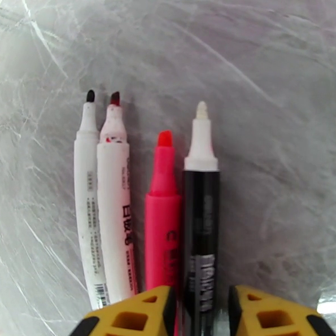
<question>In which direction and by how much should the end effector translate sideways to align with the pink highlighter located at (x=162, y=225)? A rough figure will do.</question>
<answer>left: 19 millimeters</answer>
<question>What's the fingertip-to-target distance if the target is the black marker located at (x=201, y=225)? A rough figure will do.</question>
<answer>about 32 millimeters</answer>
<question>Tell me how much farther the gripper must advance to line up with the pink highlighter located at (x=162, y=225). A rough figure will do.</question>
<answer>about 15 millimeters</answer>
